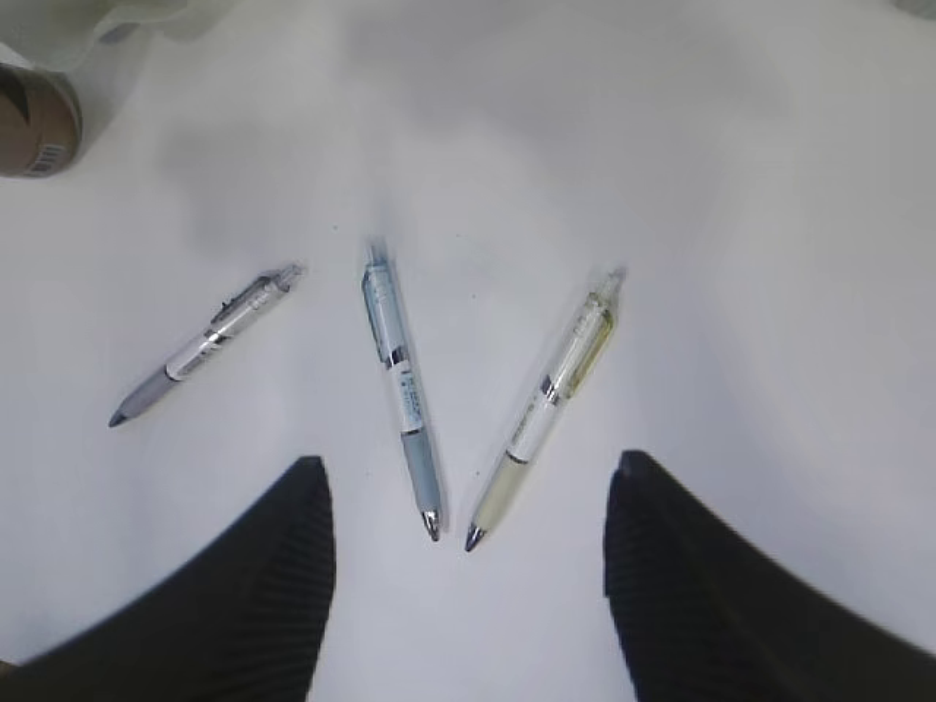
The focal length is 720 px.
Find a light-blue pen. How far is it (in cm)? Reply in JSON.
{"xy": [382, 299], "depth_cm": 34.4}
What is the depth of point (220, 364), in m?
0.387
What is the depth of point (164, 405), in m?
0.402
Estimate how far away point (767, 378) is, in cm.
30.3
